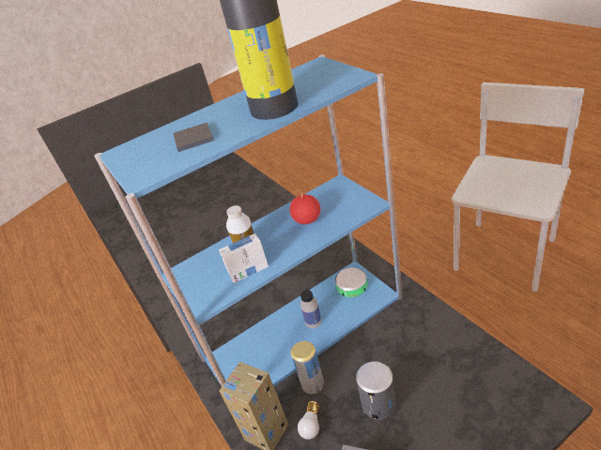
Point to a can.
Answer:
[376,390]

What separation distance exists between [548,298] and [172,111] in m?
1.890

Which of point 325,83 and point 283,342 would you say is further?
point 283,342

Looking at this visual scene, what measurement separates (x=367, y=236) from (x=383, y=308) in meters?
1.622

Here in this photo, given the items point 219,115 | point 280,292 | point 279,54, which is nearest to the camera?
point 279,54

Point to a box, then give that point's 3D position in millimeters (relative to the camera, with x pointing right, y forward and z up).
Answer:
(243, 258), at (-113, 967, -66)

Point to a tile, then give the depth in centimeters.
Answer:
[192, 137], 83.2 centimeters

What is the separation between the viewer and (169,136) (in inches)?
34.32

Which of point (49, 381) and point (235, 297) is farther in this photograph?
point (49, 381)

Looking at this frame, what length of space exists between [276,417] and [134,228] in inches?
19.09

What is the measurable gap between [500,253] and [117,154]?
2.214 meters

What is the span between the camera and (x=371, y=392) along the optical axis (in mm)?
971

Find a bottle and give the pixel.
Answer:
[310, 309]

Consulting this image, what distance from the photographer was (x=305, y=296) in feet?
3.917

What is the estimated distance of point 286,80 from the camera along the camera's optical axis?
0.822 metres

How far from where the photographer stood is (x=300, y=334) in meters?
1.241

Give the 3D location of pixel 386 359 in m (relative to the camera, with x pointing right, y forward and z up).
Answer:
(0.202, 1.147, -0.317)

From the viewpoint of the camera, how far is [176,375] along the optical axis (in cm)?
235.2

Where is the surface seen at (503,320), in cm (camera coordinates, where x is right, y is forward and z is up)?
(93.7, 224.4, -43.9)

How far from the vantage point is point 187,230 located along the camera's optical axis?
170.2 centimetres

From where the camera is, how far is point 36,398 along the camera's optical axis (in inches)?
94.55
